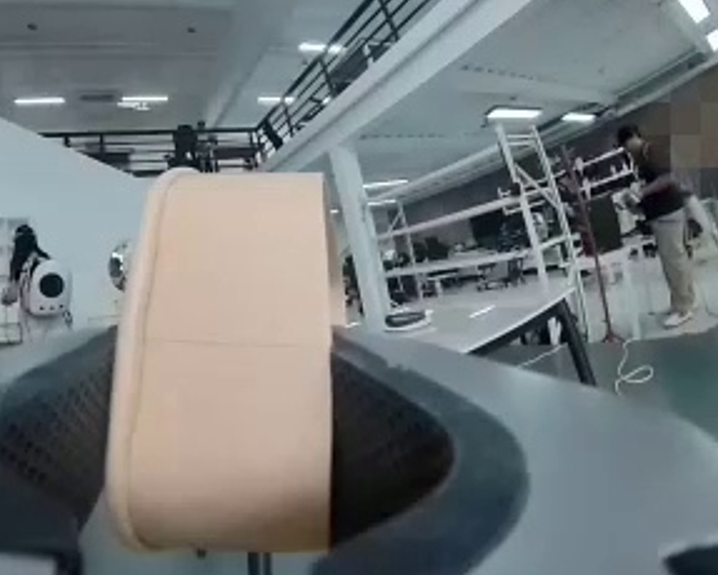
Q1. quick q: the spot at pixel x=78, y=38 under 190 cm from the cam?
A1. No.

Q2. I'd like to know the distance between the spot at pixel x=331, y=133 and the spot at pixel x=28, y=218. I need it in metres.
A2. 3.542 m.

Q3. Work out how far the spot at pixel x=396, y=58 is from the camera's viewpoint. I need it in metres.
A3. 3.084 m.

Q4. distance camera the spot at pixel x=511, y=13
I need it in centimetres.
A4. 230.9 cm.

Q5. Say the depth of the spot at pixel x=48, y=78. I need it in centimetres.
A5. 487.2 cm.

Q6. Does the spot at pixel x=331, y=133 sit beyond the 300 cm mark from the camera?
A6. Yes.

